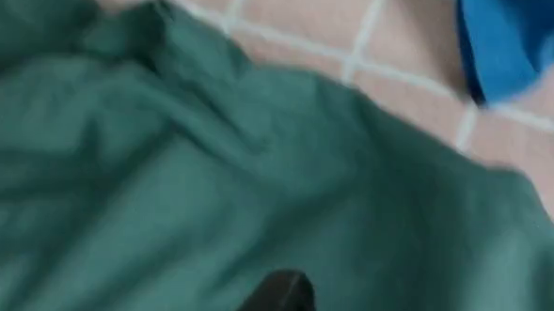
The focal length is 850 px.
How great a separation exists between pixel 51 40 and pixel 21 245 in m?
0.07

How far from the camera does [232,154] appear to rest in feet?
0.96

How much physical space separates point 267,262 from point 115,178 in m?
0.06

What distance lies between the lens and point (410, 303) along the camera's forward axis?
0.27 metres

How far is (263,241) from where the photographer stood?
286 mm

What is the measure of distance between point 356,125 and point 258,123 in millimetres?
34

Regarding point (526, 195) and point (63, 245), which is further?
point (63, 245)

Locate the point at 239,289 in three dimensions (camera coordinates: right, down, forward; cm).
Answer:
(-1.2, 4.3, 28.2)

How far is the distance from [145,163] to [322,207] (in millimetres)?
60

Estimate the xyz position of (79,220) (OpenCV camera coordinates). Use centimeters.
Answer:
(-6.2, 2.1, 29.1)

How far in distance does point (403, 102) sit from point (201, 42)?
0.07 meters

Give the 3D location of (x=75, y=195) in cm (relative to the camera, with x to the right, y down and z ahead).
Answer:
(-6.4, 1.3, 29.3)

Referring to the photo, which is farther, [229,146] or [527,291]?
[229,146]

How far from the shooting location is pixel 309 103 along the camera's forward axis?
0.934ft

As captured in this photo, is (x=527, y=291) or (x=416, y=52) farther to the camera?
(x=416, y=52)

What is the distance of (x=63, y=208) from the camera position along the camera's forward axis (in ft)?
0.96

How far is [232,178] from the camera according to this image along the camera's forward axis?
0.953ft

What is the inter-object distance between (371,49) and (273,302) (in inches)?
8.18

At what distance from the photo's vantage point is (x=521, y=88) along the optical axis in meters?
0.29

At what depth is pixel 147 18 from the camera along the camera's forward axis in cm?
29.9

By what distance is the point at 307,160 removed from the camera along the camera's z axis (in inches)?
11.33
